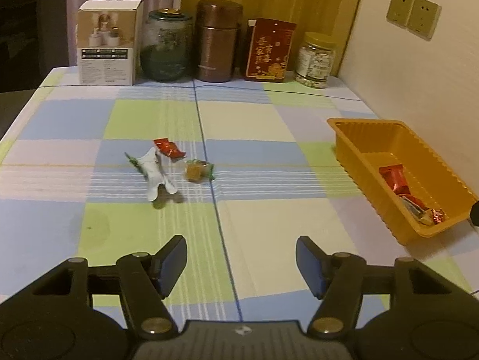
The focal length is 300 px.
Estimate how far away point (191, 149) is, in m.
0.487
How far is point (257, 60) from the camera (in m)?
0.698
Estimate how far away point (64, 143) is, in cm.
43.8
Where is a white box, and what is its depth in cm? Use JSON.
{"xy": [107, 25], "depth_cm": 52.2}
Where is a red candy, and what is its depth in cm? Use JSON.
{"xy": [168, 147], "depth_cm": 45.5}
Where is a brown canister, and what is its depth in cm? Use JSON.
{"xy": [218, 18], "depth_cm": 60.7}
